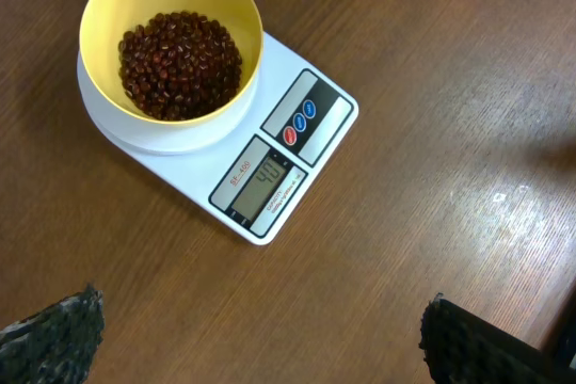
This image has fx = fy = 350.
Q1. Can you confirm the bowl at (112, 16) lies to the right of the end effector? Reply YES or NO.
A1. NO

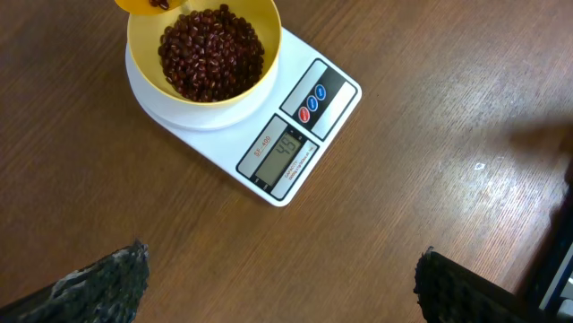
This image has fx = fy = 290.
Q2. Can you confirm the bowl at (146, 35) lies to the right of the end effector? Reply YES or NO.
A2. NO

